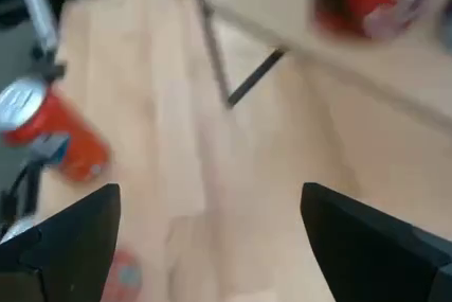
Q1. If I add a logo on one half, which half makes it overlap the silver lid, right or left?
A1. left

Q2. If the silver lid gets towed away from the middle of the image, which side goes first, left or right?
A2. left

